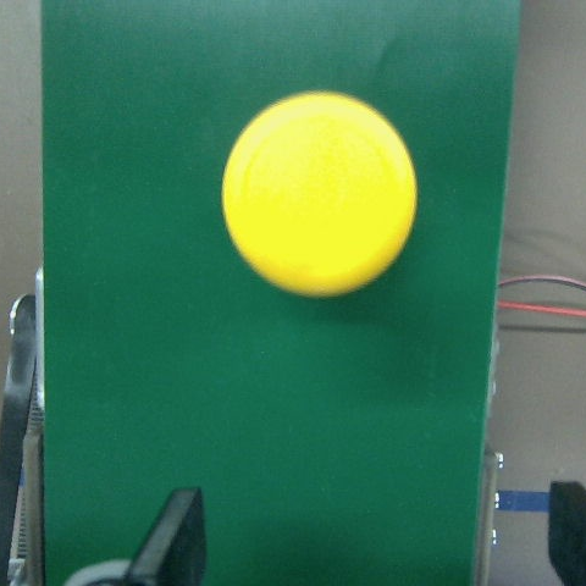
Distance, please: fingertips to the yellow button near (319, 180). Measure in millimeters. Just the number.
89
